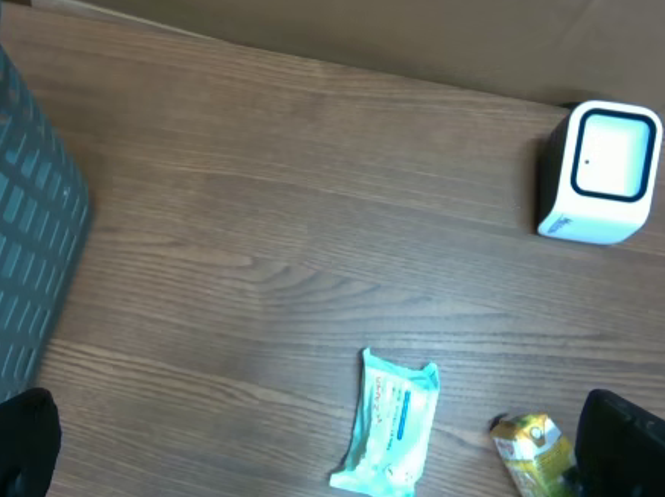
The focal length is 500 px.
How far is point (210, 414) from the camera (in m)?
0.470
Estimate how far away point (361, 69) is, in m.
0.586
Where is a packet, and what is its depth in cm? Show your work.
Position in the image: (379, 474)
Opposite edges: (357, 418), (428, 436)
Apparent span = √((428 - 357)² + (436 - 418)²) = 73 px
True span ≈ 6.5 cm
Depth = focal length · true span / apparent span = 500 · 6.5 / 73 = 44.5 cm
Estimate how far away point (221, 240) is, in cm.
52.1
